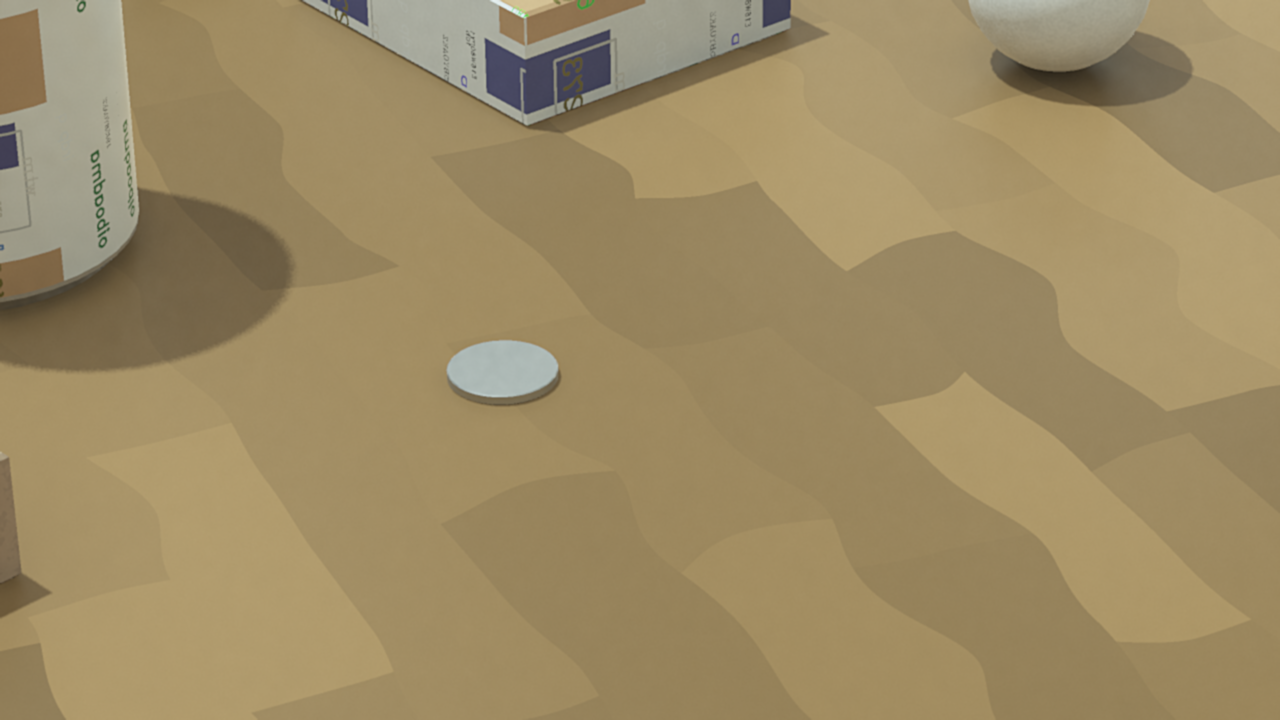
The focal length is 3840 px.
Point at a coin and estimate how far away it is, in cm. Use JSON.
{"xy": [502, 372], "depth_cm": 71.2}
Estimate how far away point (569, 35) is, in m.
0.801
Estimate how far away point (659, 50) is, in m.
0.820
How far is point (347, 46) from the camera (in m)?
0.839
